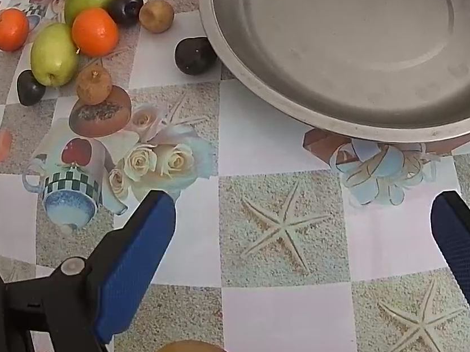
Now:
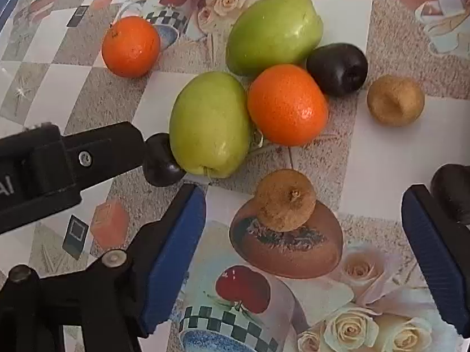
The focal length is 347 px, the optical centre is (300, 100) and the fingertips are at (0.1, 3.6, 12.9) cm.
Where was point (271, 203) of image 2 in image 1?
[82, 81]
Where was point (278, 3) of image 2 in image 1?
out of view
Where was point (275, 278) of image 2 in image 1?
[94, 140]
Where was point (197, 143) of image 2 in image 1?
[43, 57]
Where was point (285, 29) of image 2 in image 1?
out of view
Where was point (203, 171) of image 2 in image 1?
[50, 80]
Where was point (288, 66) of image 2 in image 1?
[93, 8]
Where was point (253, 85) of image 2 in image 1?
[74, 22]
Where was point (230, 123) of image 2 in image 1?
[62, 46]
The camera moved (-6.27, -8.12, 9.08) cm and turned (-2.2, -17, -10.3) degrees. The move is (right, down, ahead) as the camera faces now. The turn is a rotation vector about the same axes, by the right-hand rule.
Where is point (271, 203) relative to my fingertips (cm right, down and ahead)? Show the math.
In image 1: (82, 81)
Lens distortion: too large to triangulate
Depth ≈ 13.4 cm
Right of the camera = (x - centre x) × depth / focal length = (271 - 300) × 13.4 / 347 = -1.1 cm
Down from the camera = (y - centre y) × depth / focal length = (203 - 100) × 13.4 / 347 = 4.0 cm
From the fingertips = (right, down, depth) - fingertips = (-1.1, 4.0, 13.4) - (0.1, 3.6, 12.9) = (-1.2, 0.4, 0.5) cm
Between the fingers? yes
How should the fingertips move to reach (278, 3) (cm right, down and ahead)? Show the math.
In image 1: out of view, so can't triangulate
Depth ≈ 16.5 cm
Right of the camera = (x - centre x) × depth / focal length = (278 - 300) × 16.5 / 347 = -1.0 cm
Down from the camera = (y - centre y) × depth / focal length = (3 - 100) × 16.5 / 347 = -4.6 cm
From the fingertips = (right, down, depth) - fingertips = (-1.0, -4.6, 16.5) - (0.1, 3.6, 12.9) = (-1.1, -8.2, 3.6) cm
Between the fingers? no
